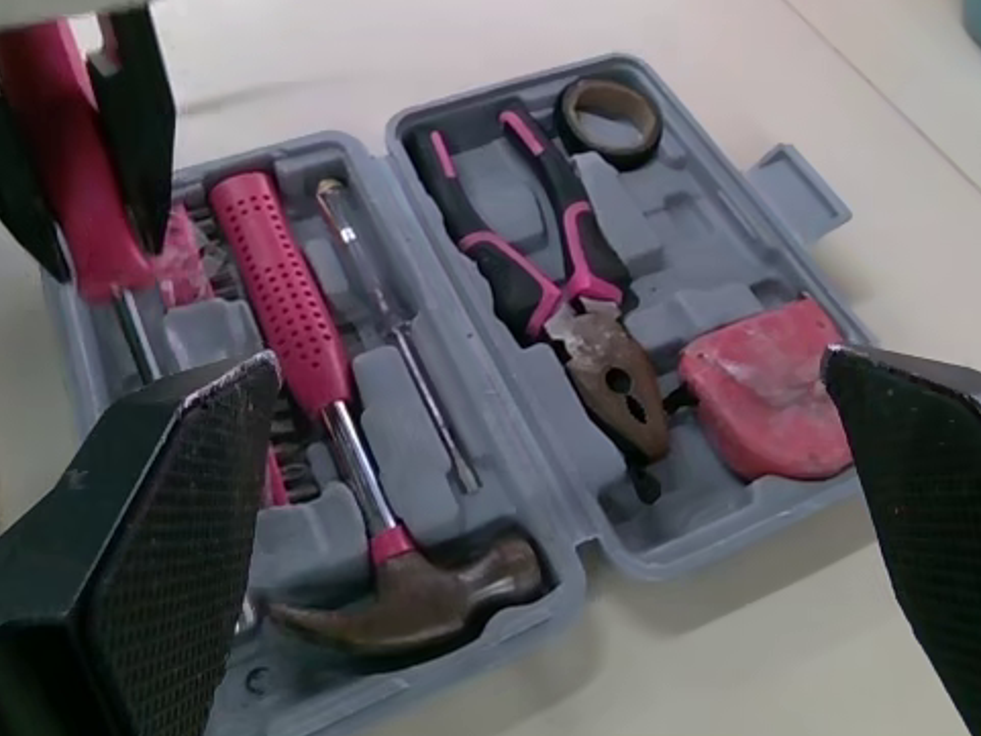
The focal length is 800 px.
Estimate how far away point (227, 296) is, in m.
0.277
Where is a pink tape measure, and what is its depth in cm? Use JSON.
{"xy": [763, 384], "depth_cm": 25.7}
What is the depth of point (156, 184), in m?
0.205
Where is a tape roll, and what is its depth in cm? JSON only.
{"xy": [612, 117], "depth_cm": 33.7}
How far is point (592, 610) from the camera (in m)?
0.230
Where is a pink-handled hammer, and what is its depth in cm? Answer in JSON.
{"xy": [408, 586], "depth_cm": 22.0}
